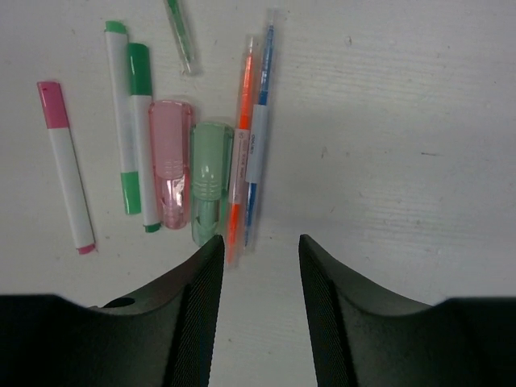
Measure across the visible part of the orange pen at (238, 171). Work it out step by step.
Physical span: about 15.0 cm
Opposite edges: (230, 265), (251, 36)
Apparent span = sqrt((251 - 230)^2 + (265 - 36)^2) = 230 px
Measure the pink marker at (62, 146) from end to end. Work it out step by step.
Physical span: about 12.0 cm
Opposite edges: (47, 82), (87, 252)
Apparent span = sqrt((87 - 47)^2 + (252 - 82)^2) = 175 px
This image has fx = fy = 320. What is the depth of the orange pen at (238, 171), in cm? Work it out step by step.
Distance = focal length * physical span / apparent span = 320 * 15.0 / 230 = 20.9 cm
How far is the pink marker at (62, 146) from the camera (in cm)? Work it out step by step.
Distance = focal length * physical span / apparent span = 320 * 12.0 / 175 = 21.9 cm
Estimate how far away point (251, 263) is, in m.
0.225
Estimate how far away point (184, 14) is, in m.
0.189
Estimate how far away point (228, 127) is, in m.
0.196
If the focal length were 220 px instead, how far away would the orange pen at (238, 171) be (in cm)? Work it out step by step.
Distance = focal length * physical span / apparent span = 220 * 15.0 / 230 = 14.3 cm
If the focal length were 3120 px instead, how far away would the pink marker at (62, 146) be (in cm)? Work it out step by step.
Distance = focal length * physical span / apparent span = 3120 * 12.0 / 175 = 213.9 cm
